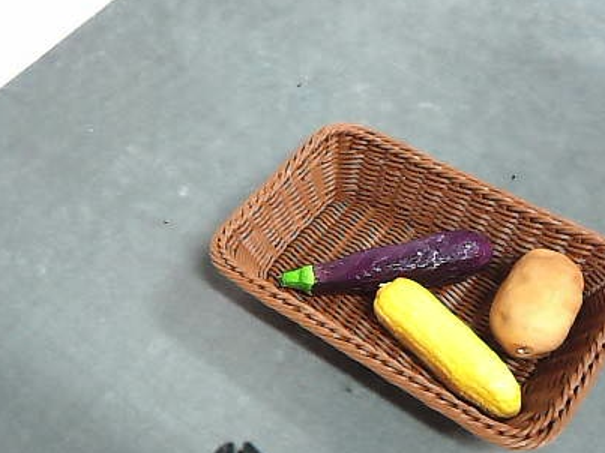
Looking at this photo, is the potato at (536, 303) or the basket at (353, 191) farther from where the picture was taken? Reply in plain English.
Of the potato at (536, 303) and the basket at (353, 191), the one sitting further away is the basket.
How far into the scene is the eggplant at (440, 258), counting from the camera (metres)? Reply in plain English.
The depth of the eggplant at (440, 258) is 0.541 metres.
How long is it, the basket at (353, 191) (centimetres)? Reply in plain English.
The physical length of the basket at (353, 191) comes to roughly 28.5 centimetres.
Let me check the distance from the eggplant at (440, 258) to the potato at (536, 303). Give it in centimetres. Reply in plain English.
The straight-line distance between the eggplant at (440, 258) and the potato at (536, 303) is 8.1 centimetres.
